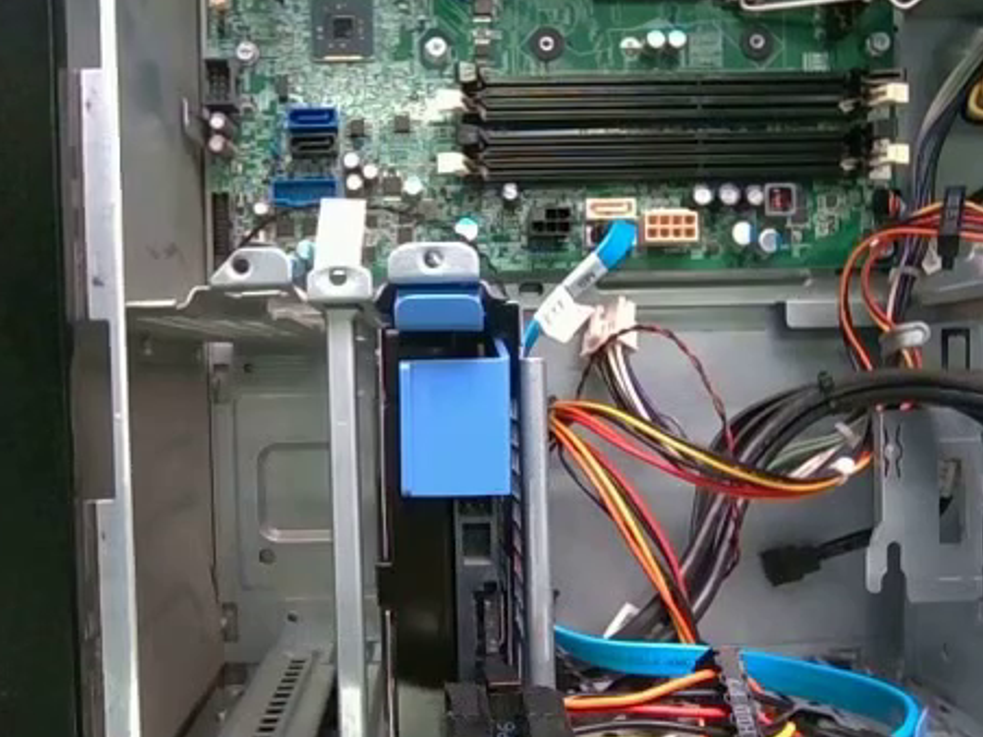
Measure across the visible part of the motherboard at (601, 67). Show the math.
Actual size ≈ 24.4 cm
Opposite edges: (205, 67), (888, 67)
Apparent size = 888 − 205 = 683 px
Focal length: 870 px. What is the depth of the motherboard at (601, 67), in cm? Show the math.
Distance from the camera = focal length × actual size / apparent size = 870 × 24.4 / 683 = 31.1 cm
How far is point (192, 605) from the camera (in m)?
0.28
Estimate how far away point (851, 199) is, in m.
0.31
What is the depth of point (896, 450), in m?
0.27
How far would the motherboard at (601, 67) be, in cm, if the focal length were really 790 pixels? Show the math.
Distance from the camera = focal length × actual size / apparent size = 790 × 24.4 / 683 = 28.2 cm
